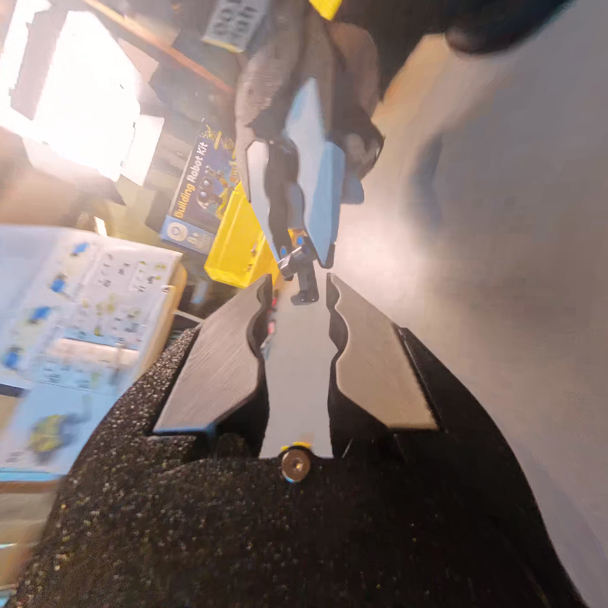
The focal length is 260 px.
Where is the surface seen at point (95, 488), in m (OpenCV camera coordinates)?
(-0.042, 0.038, 0.052)

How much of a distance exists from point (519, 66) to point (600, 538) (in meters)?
0.255

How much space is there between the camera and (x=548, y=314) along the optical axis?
11.9 cm

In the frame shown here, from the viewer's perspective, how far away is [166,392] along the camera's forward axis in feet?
0.234

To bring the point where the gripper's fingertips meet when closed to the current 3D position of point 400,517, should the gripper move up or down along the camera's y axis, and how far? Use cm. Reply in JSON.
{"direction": "down", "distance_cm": 5.2}

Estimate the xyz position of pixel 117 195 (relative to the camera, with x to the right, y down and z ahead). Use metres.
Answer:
(-0.469, -0.272, 0.643)

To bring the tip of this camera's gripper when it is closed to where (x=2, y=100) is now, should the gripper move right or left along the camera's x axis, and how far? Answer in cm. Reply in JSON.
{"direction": "left", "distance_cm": 47.2}

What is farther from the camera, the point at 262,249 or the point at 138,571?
the point at 262,249

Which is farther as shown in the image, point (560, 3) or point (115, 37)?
point (115, 37)

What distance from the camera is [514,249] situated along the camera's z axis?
5.50 inches

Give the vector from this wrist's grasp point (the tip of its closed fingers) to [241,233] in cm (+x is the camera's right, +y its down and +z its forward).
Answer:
(-16.6, -17.3, 52.3)

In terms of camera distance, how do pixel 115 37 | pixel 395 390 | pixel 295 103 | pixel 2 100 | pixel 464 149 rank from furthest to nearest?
1. pixel 115 37
2. pixel 2 100
3. pixel 464 149
4. pixel 295 103
5. pixel 395 390

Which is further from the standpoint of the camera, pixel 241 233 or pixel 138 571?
pixel 241 233

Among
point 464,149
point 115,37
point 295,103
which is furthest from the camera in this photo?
point 115,37

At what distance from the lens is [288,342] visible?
1.103 ft

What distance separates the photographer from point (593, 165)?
121 mm

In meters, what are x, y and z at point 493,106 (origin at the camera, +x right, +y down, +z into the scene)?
(0.132, -0.137, 0.177)

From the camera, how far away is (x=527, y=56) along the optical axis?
166mm

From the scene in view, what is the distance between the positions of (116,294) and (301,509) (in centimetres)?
51.6

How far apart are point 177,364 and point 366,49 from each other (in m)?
0.214

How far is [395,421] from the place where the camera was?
0.212ft

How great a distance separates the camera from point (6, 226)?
509 millimetres

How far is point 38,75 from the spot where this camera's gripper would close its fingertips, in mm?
633

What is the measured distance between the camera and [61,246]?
0.472 m

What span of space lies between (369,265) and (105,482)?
0.229 metres

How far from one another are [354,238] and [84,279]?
474 mm

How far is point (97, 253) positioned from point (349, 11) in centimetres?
51.5
